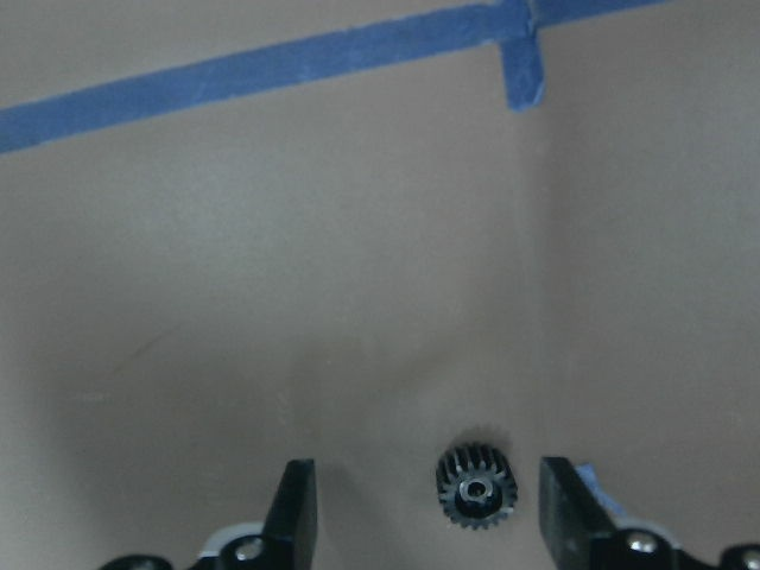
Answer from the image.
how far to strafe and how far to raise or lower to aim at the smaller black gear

Right 0.013 meters, then up 0.006 meters

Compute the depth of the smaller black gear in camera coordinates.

~0.153 meters

